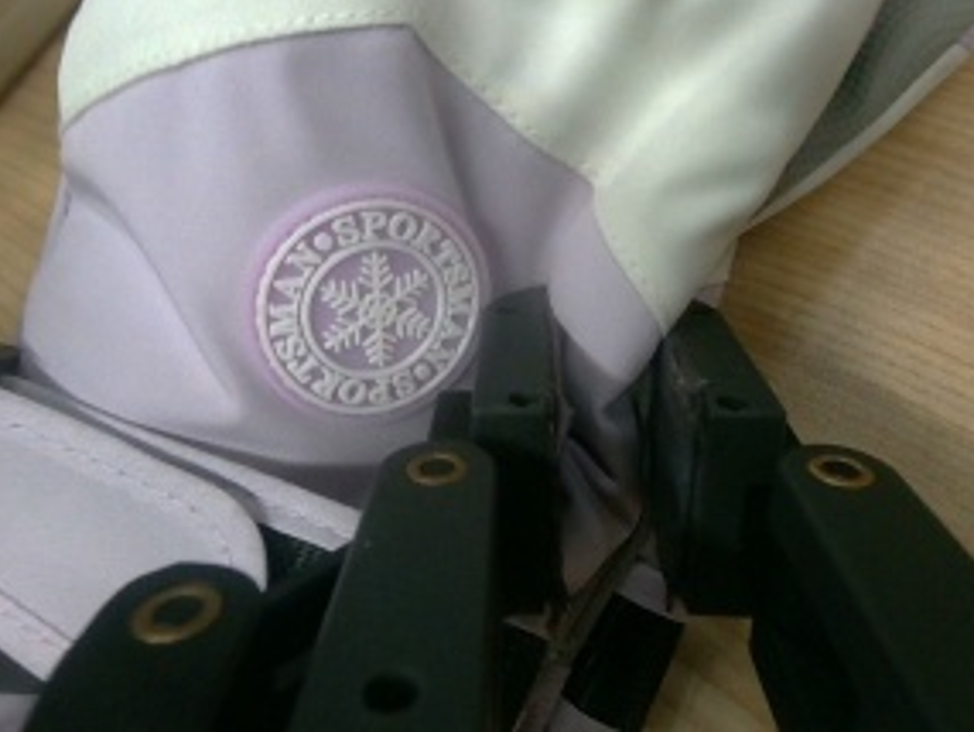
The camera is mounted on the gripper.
- What's the actual width across the snowflake badge? [millimetres] No need to be exact. Don't use digits.
- Twenty-four millimetres
- I want to know how far the snowflake badge is from the camera. [millimetres] No need to be exact. Don't use digits.
- Eighty-five millimetres
